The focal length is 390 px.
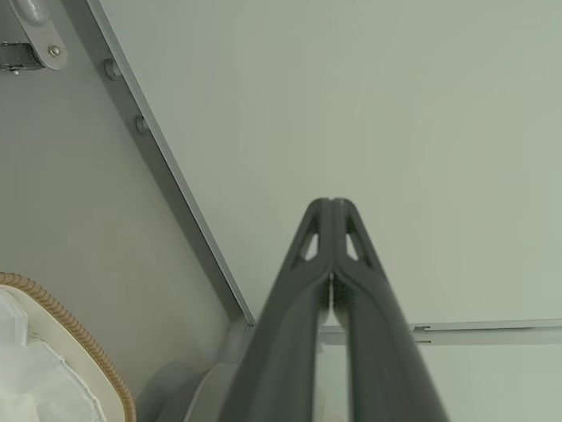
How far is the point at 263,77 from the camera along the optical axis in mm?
604

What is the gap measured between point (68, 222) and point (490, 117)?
26.07 inches

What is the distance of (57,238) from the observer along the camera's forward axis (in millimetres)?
594

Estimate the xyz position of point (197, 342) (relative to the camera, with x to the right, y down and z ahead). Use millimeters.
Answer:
(-179, 286, 874)

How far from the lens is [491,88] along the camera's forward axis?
52.4cm

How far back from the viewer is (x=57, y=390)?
47.4cm

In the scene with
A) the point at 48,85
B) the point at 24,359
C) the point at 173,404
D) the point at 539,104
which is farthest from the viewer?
the point at 173,404

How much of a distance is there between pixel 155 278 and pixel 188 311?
0.414 ft

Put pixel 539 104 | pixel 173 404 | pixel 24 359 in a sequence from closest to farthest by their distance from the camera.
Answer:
pixel 24 359, pixel 539 104, pixel 173 404

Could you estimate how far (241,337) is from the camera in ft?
3.470

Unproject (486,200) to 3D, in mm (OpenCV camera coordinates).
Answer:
(358, -18, 635)

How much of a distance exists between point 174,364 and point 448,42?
0.759m

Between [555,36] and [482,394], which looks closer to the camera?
[555,36]

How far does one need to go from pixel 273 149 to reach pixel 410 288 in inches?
16.32

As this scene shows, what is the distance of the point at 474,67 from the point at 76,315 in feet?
2.262

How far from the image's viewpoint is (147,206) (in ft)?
2.543

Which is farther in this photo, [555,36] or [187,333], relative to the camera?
[187,333]

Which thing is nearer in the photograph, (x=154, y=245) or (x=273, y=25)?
(x=273, y=25)

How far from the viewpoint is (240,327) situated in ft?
3.472

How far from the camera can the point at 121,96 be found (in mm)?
736

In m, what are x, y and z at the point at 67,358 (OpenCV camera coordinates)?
(-0.237, 0.165, 0.457)

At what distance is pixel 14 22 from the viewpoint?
0.549 m

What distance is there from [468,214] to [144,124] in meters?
0.646
